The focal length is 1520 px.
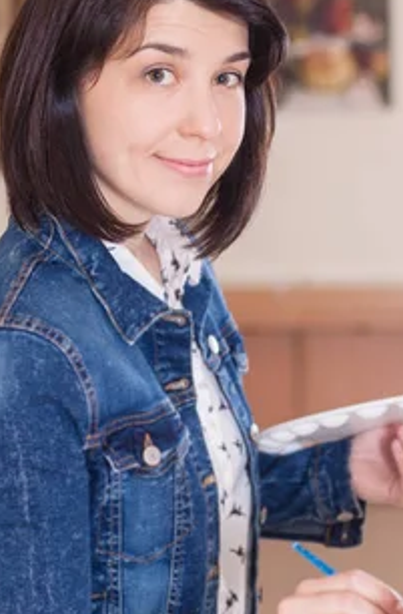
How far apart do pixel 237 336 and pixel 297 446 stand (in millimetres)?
148

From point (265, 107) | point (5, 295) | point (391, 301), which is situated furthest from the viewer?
point (391, 301)

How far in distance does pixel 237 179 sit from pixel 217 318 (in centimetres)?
16

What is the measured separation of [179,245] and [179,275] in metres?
0.04

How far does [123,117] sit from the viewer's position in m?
1.45

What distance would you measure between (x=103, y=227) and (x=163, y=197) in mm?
68

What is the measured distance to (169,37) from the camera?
1.44 metres

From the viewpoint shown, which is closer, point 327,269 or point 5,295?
point 5,295

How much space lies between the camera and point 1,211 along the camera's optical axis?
634 cm

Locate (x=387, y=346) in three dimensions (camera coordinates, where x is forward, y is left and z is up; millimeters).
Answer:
(7737, -954, -200)

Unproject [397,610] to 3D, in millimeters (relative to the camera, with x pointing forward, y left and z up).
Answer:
(1225, -160, -247)

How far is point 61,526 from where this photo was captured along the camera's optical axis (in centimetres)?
132

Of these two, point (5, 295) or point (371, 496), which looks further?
point (371, 496)

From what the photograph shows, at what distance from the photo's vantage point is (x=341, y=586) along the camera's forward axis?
3.91 feet

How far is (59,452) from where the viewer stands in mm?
1338

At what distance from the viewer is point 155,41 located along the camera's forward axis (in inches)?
56.4

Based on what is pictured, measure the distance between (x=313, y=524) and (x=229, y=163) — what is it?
48cm

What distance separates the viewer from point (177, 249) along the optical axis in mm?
1707

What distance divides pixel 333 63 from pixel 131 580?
7123 mm

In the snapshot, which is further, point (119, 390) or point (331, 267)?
point (331, 267)

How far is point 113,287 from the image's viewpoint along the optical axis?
4.91ft

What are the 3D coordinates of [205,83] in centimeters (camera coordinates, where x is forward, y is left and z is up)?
(147, 0, 21)

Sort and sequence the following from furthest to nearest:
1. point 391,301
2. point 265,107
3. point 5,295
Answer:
point 391,301 > point 265,107 > point 5,295
